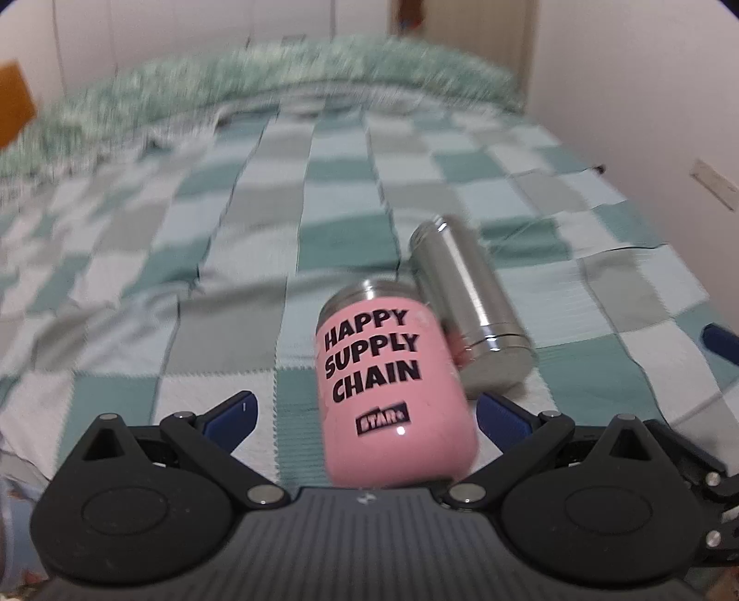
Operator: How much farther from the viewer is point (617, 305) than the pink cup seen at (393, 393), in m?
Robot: Around 0.129m
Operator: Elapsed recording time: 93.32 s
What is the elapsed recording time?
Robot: 93.32 s
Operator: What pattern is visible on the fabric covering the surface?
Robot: The fabric has a checked pattern of green, grey and white patches.
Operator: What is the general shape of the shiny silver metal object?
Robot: The silver metal object is roughly cylindrical.
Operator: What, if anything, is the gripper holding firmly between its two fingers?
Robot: Nothing
